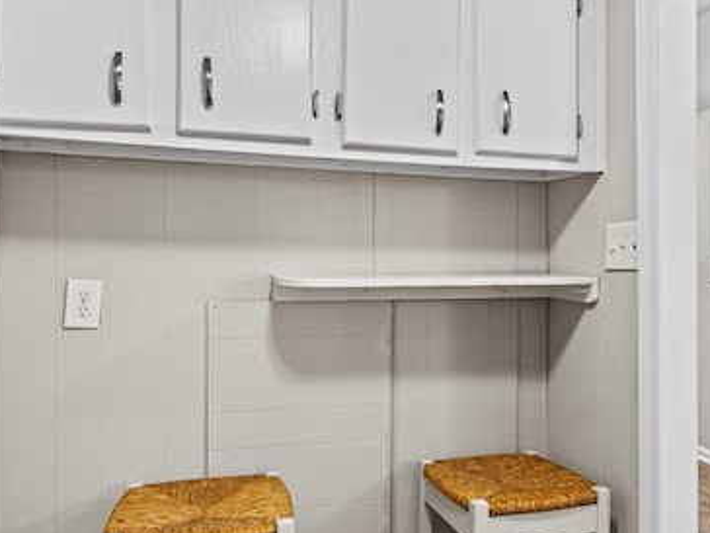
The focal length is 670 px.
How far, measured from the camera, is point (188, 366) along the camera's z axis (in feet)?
6.39

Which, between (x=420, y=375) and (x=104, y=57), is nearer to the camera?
(x=104, y=57)

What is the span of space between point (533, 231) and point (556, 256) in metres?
0.13

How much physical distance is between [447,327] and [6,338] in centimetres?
121

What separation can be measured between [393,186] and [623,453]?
40.5 inches

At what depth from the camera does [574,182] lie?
79.5 inches

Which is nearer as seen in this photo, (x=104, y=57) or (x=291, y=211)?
(x=104, y=57)

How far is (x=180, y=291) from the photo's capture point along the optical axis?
194 cm

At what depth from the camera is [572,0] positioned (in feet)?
6.10

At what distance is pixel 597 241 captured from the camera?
1880mm

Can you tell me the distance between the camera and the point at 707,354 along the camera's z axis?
13.3 feet

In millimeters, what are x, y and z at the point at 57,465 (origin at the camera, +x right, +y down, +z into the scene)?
(-770, 524, 1875)

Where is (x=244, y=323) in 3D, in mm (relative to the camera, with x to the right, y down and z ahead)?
(-306, 162, 1972)

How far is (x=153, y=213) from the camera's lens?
1931mm

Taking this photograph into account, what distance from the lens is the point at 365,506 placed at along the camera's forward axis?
80.5 inches

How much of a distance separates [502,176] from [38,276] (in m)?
1.33

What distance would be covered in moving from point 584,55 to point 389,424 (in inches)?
48.8

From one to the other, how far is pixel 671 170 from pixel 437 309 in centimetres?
83

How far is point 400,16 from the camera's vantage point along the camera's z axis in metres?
1.77

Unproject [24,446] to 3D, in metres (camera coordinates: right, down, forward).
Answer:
(-0.84, 0.47, 1.86)
